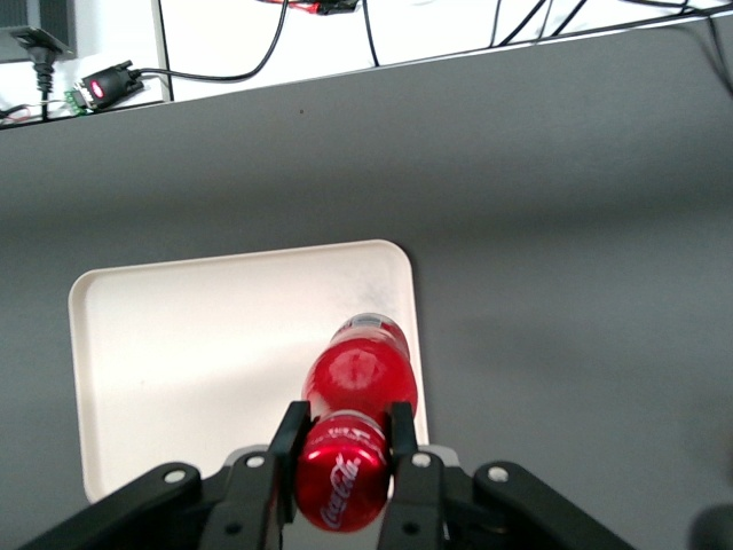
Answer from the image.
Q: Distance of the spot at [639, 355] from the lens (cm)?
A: 43.9 centimetres
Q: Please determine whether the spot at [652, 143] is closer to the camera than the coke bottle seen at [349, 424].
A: No
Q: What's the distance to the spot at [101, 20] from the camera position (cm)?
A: 48.9 centimetres
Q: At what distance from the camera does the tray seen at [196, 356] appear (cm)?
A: 46.8 centimetres
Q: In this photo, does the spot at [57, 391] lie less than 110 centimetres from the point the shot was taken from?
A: Yes
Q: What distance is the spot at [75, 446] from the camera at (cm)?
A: 47.5 centimetres
